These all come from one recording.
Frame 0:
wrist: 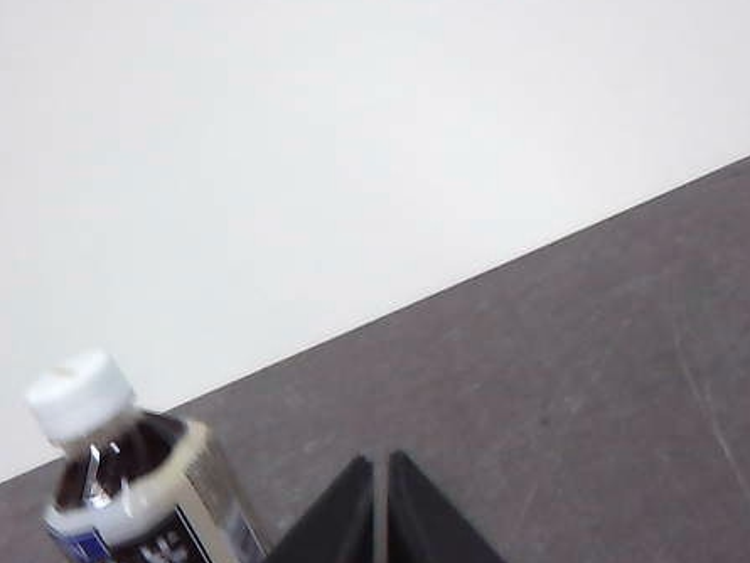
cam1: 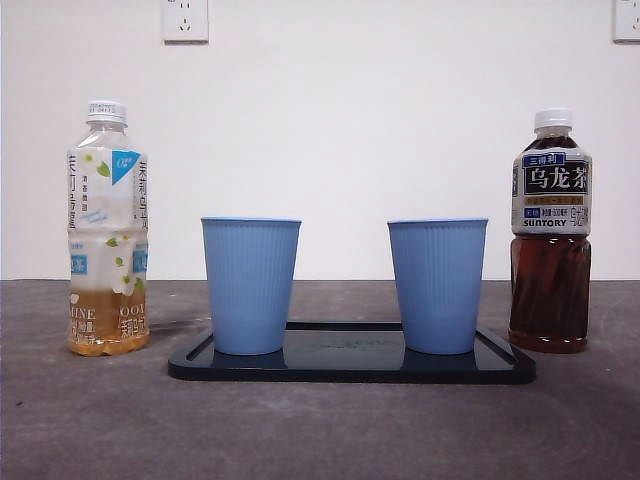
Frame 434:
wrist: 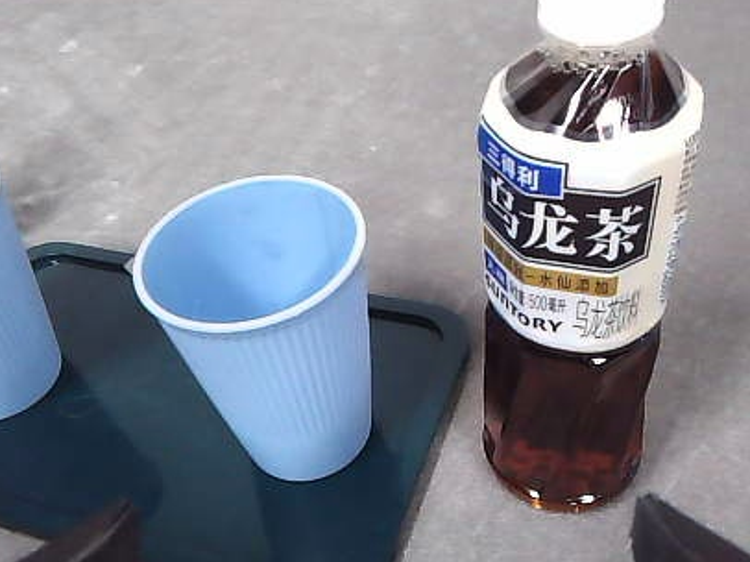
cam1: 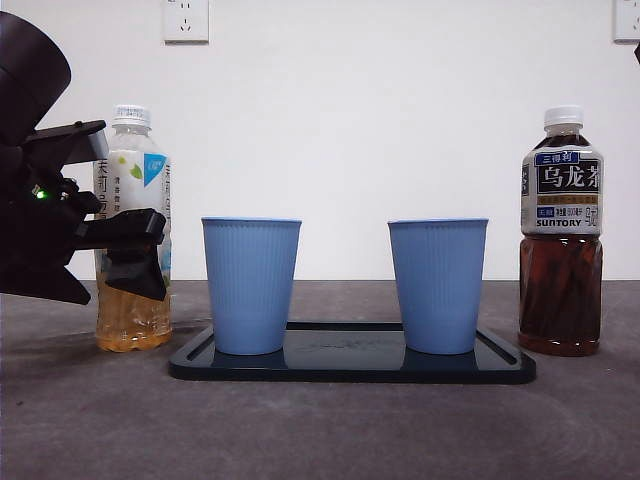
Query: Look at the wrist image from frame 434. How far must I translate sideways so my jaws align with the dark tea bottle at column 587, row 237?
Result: right by 5.4 cm
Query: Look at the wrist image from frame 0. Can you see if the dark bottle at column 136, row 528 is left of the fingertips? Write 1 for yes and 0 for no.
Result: 1
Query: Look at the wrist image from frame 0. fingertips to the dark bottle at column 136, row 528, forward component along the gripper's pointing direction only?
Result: 8.4 cm
